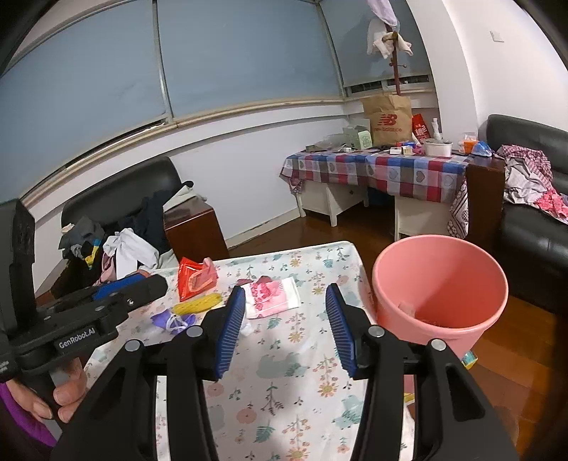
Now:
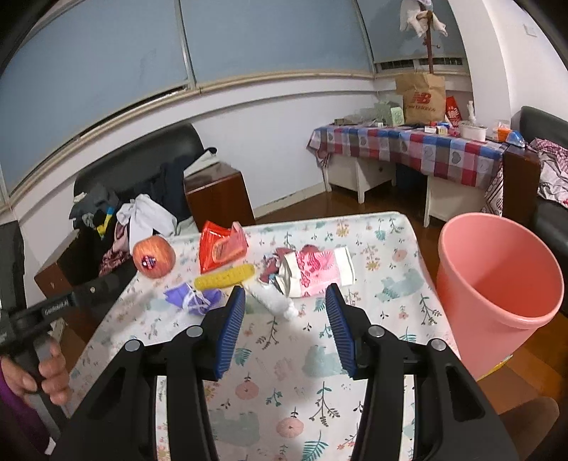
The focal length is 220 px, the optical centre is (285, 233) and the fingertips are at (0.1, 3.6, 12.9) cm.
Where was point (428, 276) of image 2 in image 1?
[366, 297]
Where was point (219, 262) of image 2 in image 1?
[194, 291]
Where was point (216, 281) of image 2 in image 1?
[191, 307]
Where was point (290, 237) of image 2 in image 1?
[252, 269]
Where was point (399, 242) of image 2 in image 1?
[343, 269]
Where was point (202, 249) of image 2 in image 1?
[180, 281]
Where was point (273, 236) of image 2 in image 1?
[238, 268]
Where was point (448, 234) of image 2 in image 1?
[383, 261]
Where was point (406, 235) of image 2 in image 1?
[350, 263]
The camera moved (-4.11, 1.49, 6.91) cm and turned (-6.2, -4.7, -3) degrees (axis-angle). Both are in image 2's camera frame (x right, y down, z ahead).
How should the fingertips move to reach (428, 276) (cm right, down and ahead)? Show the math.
Match in image 1: (366, 297)
Lens distortion: too large to triangulate
Depth by eye ~ 22.6 cm
Right of the camera ~ 17.8 cm
Down from the camera ~ 5.3 cm
From the fingertips = (right, down, depth) - fingertips = (17.8, 5.3, 22.6) - (0.1, 3.6, 12.9) = (17.7, 1.7, 9.7) cm
If I closed now, would that point be between the fingertips? no
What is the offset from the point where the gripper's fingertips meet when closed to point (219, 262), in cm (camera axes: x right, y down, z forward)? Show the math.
Match in image 1: (194, 291)
Lens distortion: small
Without the rotation = (194, 291) rotated by (6.2, 4.7, 3) degrees = (214, 261)
Disparity in x = 214 - 219 = -5 px, too small to triangulate
Depth by eye ~ 34.4 cm
Right of the camera ~ -10.7 cm
Down from the camera ~ 4.6 cm
From the fingertips = (right, down, depth) - fingertips = (-10.7, 4.6, 34.4) - (0.1, 3.6, 12.9) = (-10.8, 1.0, 21.5) cm
If I closed now, would that point be between the fingertips? no
